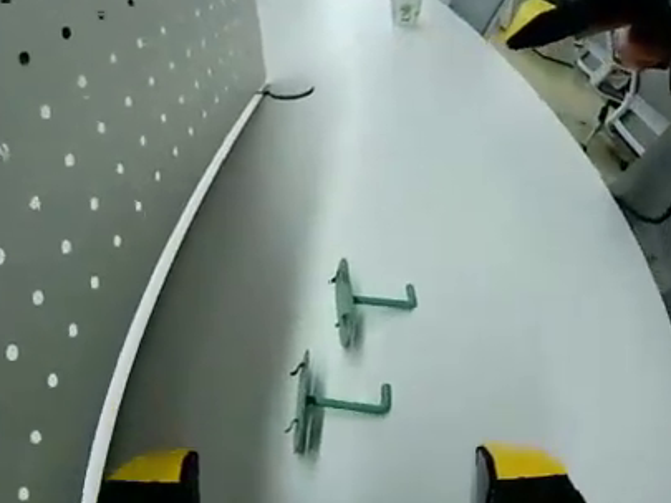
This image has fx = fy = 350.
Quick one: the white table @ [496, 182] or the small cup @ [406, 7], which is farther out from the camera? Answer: small cup
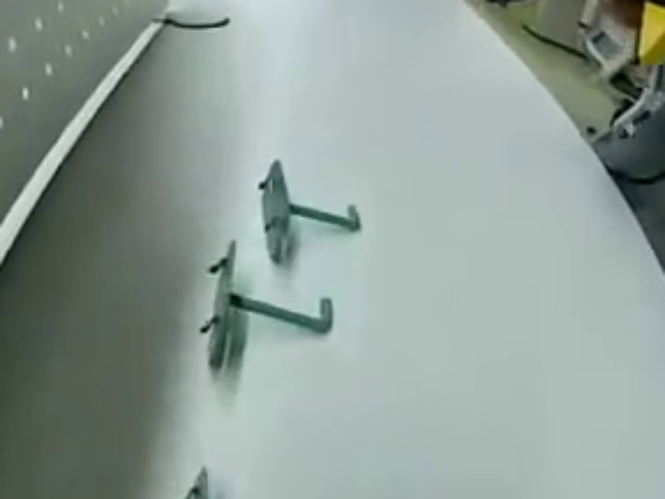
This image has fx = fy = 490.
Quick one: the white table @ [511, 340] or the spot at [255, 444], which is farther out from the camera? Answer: white table @ [511, 340]
